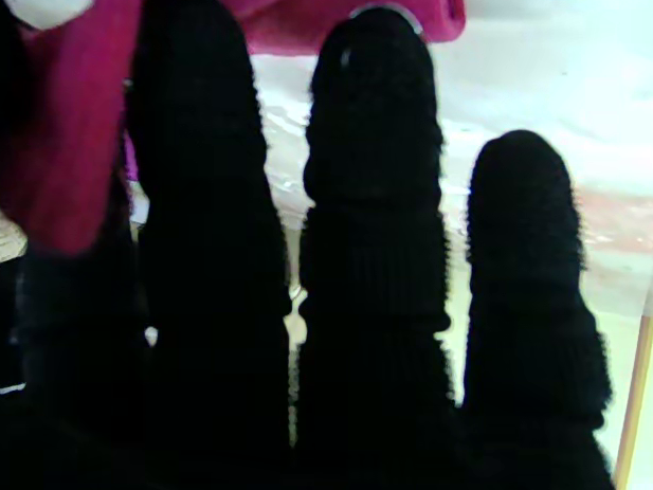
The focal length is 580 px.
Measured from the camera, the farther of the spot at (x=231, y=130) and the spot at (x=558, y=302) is the spot at (x=558, y=302).
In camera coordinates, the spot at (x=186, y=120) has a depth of 8.6 cm.
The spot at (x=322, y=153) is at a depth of 9.2 cm.
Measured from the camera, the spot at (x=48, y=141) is 8.0 cm away.
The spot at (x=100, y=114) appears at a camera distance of 8.3 cm.
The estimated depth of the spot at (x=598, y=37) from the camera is 11.6 cm.
